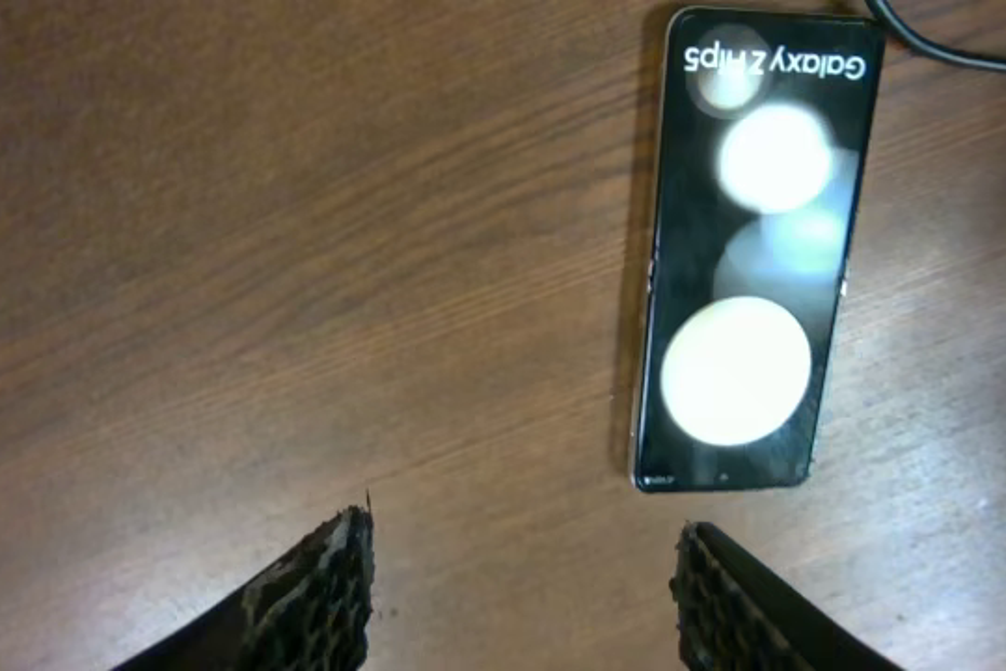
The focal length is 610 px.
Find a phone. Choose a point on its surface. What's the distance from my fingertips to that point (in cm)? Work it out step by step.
Where the fingertips would meet: at (530, 551), depth ≈ 9.5 cm
Phone: at (768, 73), depth ≈ 19.1 cm
Ahead = object depth − fingertip depth = 19.1 − 9.5 = 9.6 cm
Right of the fingertips ≈ 7.5 cm
Down from the fingertips ≈ -11.8 cm
Straight-line distance = √(ahead² + right² + down²) = √(9.6² + 7.5² + (-11.8)²) = 17.0 cm
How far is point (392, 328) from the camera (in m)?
0.210
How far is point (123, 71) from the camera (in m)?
0.180
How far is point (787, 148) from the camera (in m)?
0.199
